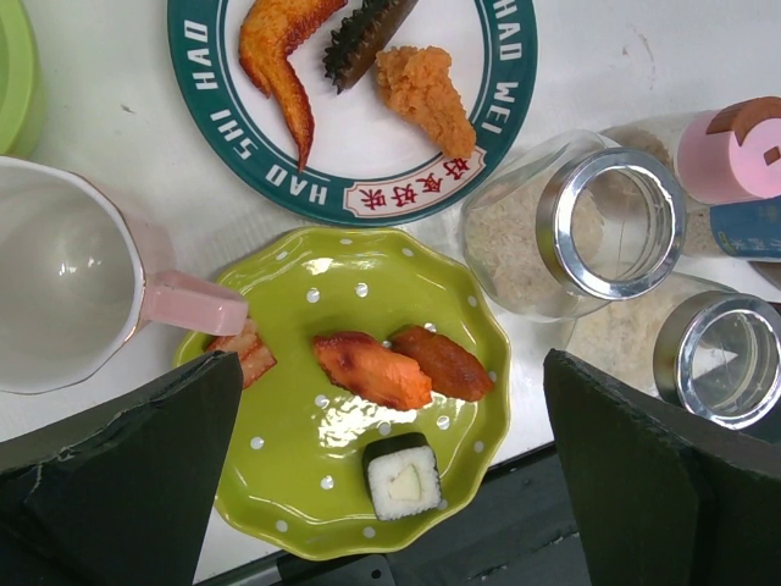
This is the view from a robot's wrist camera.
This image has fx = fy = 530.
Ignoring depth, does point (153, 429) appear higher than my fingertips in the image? no
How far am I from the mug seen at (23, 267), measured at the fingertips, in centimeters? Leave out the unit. 20.7
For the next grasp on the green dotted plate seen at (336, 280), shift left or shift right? left
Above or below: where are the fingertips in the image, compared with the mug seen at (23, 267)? below
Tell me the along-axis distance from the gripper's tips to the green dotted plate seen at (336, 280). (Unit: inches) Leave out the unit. 4.9
